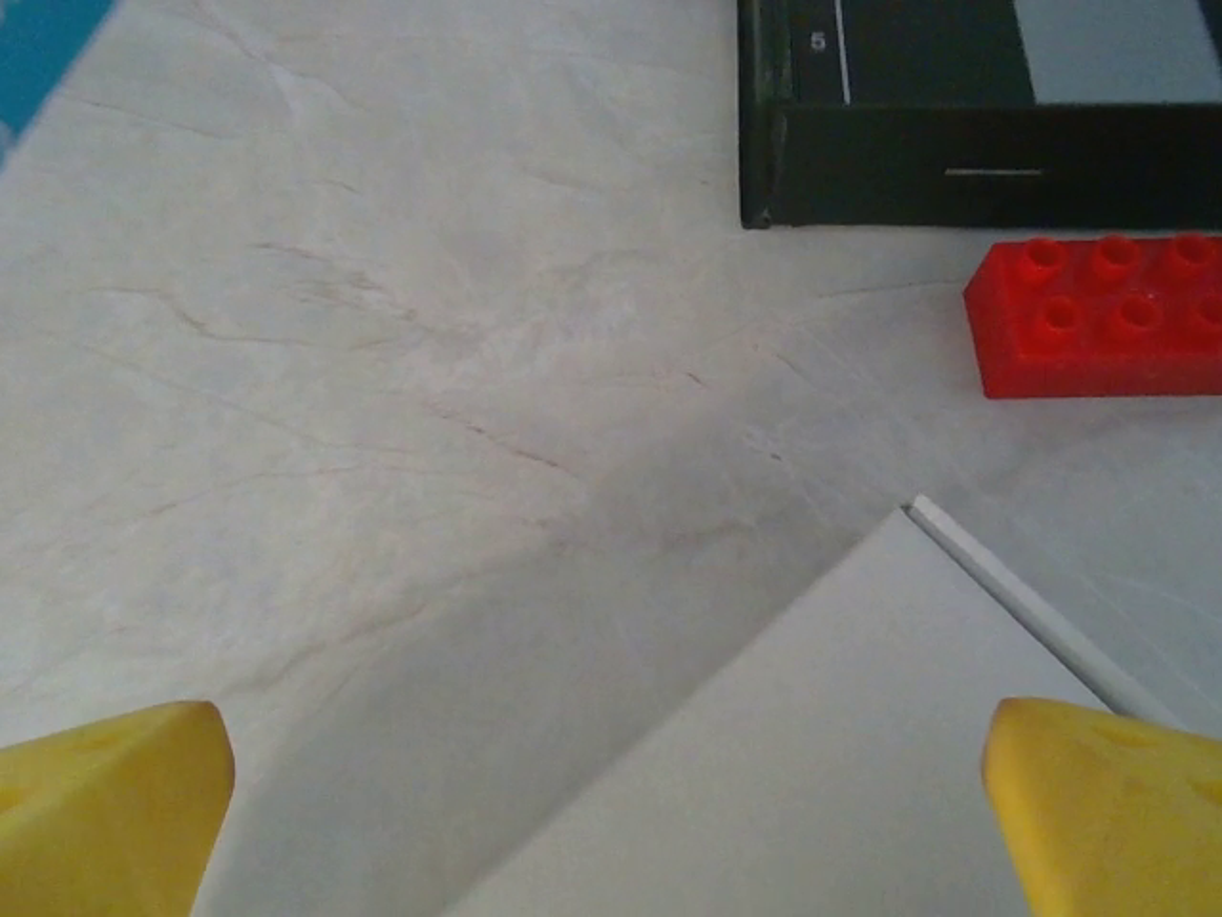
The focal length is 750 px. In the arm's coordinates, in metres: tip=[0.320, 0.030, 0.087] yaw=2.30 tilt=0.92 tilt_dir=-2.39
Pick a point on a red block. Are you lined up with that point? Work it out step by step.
Red block: at (1110, 316)
Spot straight below the gripper: (614, 766)
Offset right in the picture ≈ 0.109 m
Offset up in the picture ≈ 0.088 m
Picture right, in the arm's axes = (cos(yaw), sin(yaw)) = (cos(2.30), sin(2.30)) = (-0.666, 0.746)
Picture up, in the arm's axes = (-sin(yaw), cos(yaw)) = (-0.746, -0.666)
Move = offset right × picture right + offset up × picture up = 0.109 × (-0.666, 0.746) + 0.088 × (-0.746, -0.666) = (-0.138, 0.023) m
Target = tip + move = (0.320, 0.030) + (-0.138, 0.023) = (0.182, 0.053) m
Distance to move = √((-0.138)² + 0.023²) = 0.140 m
Lined up (within 0.02 m)? 0.140 ≥ 0.02, so no
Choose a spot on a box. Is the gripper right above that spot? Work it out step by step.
Box: at (948, 113)
Spot straight below the gripper: (614, 766)
Offset right in the picture ≈ 0.076 m
Offset up in the picture ≈ 0.129 m
Picture right, in the arm's axes = (cos(yaw), sin(yaw)) = (cos(2.30), sin(2.30)) = (-0.666, 0.746)
Picture up, in the arm's axes = (-sin(yaw), cos(yaw)) = (-0.746, -0.666)
Move = offset right × picture right + offset up × picture up = 0.076 × (-0.666, 0.746) + 0.129 × (-0.746, -0.666) = (-0.147, -0.029) m
Target = tip + move = (0.320, 0.030) + (-0.147, -0.029) = (0.173, 0.001) m
Distance to move = √((-0.147)² + (-0.029)²) = 0.150 m
Lined up (within 0.02 m)? 0.150 ≥ 0.02, so no
